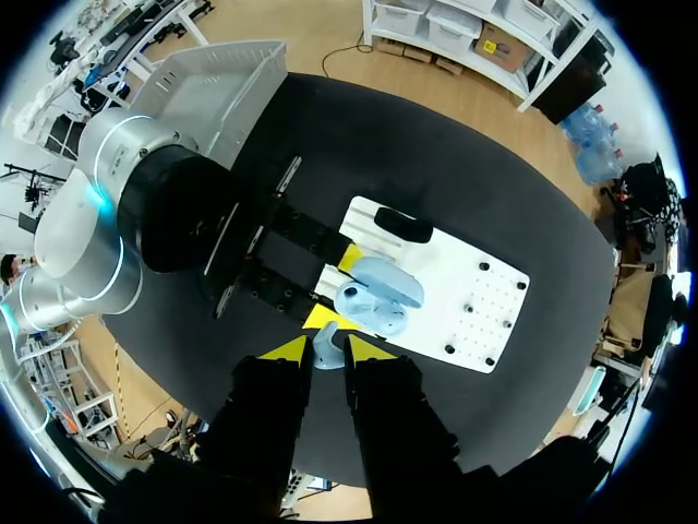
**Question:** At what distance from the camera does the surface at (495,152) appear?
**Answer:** From where the picture was taken, the surface at (495,152) is about 276 mm away.

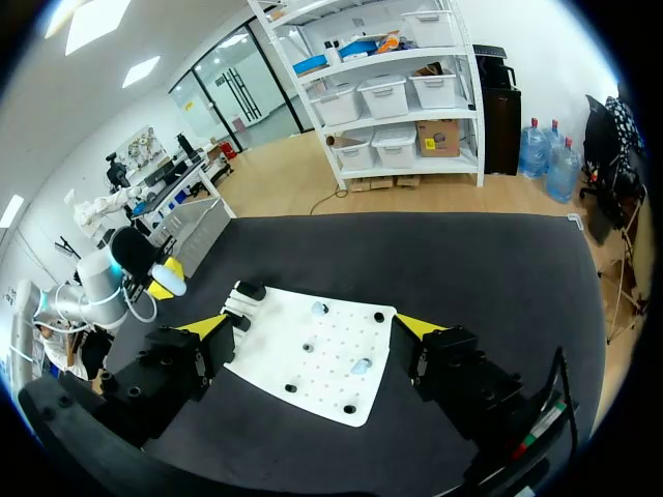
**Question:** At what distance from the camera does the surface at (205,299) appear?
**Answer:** From where the picture was taken, the surface at (205,299) is about 420 mm away.

